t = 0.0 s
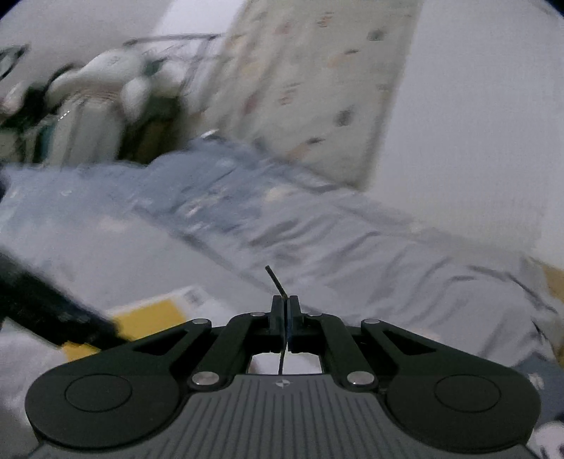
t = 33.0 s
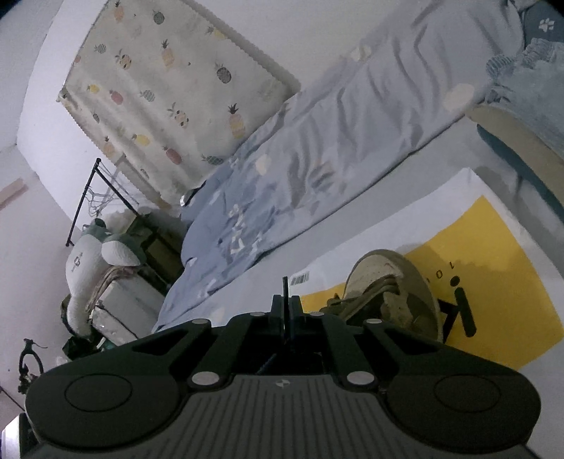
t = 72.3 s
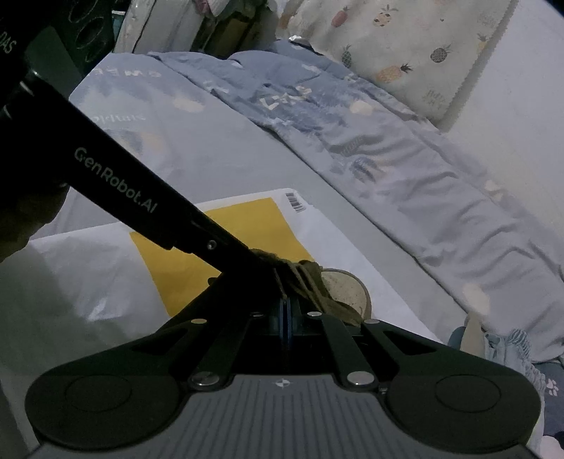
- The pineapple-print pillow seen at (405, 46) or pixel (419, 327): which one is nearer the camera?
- pixel (419, 327)
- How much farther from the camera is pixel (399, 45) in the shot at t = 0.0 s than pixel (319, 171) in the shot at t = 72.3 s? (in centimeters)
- 47.1 cm
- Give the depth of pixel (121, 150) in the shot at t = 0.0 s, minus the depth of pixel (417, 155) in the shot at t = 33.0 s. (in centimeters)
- 75.3 cm
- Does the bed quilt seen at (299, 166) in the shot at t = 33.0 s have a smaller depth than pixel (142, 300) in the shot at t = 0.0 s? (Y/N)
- N
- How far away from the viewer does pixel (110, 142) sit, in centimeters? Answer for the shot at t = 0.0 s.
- 113.0 cm
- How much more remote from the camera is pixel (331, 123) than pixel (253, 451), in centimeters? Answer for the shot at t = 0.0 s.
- 118.5 cm
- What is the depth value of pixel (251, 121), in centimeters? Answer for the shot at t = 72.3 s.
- 60.2 cm
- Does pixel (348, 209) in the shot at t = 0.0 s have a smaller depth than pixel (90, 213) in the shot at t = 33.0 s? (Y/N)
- Y
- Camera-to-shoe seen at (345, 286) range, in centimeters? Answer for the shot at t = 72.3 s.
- 27.0 cm
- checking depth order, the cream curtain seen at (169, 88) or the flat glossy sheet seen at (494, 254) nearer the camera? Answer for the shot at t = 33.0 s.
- the flat glossy sheet
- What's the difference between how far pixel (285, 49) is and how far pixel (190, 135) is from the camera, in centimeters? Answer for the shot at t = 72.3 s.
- 72.1 cm
